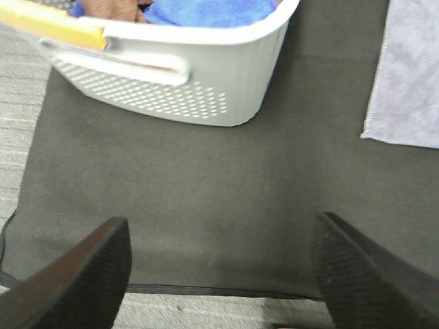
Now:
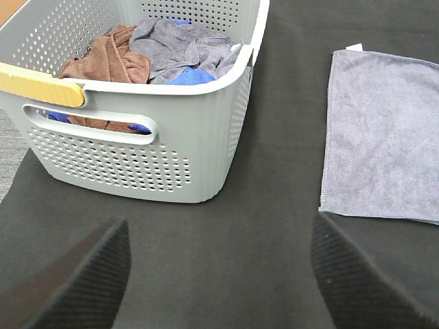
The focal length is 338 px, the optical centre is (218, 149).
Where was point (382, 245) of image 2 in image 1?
[422, 175]
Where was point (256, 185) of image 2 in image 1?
[295, 106]
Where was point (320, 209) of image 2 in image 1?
[363, 135]
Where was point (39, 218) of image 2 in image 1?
[78, 137]
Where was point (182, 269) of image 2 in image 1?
[218, 192]
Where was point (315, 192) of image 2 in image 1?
[360, 114]
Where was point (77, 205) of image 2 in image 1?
[112, 124]
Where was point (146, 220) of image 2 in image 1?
[181, 142]
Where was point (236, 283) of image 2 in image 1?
[269, 207]
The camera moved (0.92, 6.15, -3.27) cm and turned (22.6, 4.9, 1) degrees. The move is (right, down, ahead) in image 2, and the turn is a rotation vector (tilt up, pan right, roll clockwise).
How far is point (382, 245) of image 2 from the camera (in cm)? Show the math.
Match in image 1: (422, 175)
Lens distortion: small
With the camera's turn undone = (422, 175) rotated by (-22.6, -4.9, -1) degrees = (406, 312)
Parallax in y = 312 - 245 = 67 px
Pixels from centre = 312 - 149 = 163 px
Depth = (focal length * move down - pixels from centre * move ahead) / parallax = (338 * 6.15 - 163 * (-3.27)) / 67 = (2078.7 - (-533.01)) / 67 = 2611.71 / 67 = 39.0 cm
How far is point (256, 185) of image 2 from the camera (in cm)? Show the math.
Match in image 1: (295, 106)
Lens distortion: small
With the camera's turn undone = (295, 106) rotated by (-22.6, -4.9, -1) degrees = (267, 240)
Parallax in y = 240 - 185 = 55 px
Pixels from centre = 240 - 149 = 91 px
Depth = (focal length * move down - pixels from centre * move ahead) / parallax = (338 * 6.15 - 91 * (-3.27)) / 55 = (2078.7 - (-297.57)) / 55 = 2376.27 / 55 = 43.2 cm
